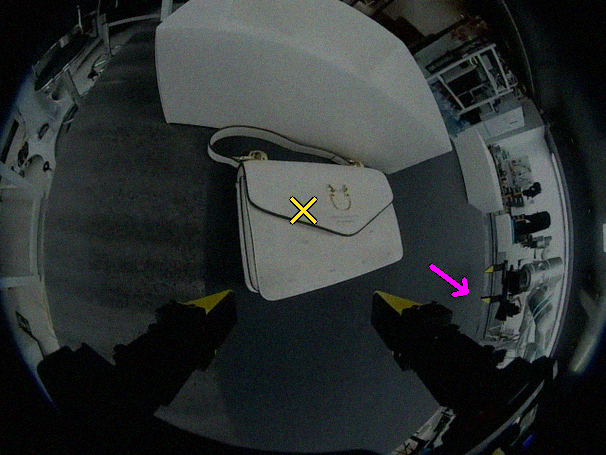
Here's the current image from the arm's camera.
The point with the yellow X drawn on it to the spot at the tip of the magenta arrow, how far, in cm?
76.0
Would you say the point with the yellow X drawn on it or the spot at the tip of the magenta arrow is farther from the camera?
spot at the tip of the magenta arrow
